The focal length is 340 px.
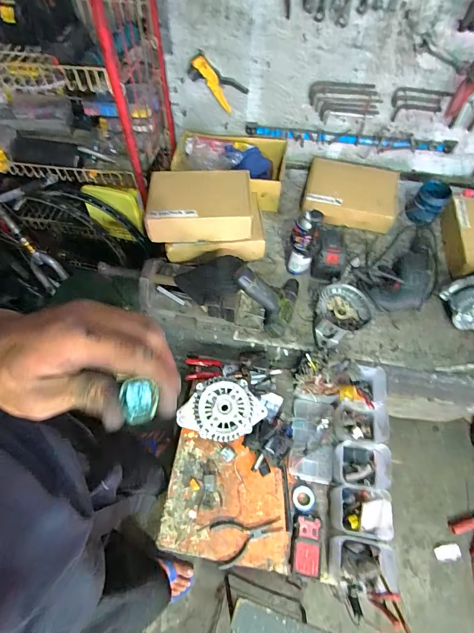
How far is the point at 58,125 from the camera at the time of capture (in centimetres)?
109.3

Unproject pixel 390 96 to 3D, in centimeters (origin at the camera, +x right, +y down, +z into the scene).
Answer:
(43.1, -61.8, 94.6)

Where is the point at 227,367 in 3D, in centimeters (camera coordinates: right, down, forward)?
(-2.6, 13.7, 90.8)

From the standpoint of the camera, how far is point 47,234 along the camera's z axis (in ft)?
4.432

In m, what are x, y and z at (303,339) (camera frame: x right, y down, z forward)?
(0.173, 0.061, 0.870)

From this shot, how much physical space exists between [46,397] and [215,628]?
4.120 ft

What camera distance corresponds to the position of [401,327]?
0.903 m

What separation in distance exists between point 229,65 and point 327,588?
1.616 meters

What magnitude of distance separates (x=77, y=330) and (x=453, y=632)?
154.9cm

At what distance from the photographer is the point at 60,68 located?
2.588 feet

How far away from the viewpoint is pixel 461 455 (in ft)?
4.301

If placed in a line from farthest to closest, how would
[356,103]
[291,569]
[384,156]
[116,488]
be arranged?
[384,156], [356,103], [291,569], [116,488]

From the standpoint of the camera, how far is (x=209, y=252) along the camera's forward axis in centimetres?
93.5

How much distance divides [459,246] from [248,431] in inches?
31.74

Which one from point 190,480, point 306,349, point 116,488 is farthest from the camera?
point 306,349

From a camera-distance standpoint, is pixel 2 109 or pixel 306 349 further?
pixel 2 109

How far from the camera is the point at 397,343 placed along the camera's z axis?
2.897 feet

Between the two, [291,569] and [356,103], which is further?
[356,103]

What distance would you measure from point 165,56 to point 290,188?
54.2 centimetres

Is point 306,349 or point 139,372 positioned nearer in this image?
point 139,372

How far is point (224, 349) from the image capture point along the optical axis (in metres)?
0.905

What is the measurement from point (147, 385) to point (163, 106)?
3.818 ft

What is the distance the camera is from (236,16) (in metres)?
0.850
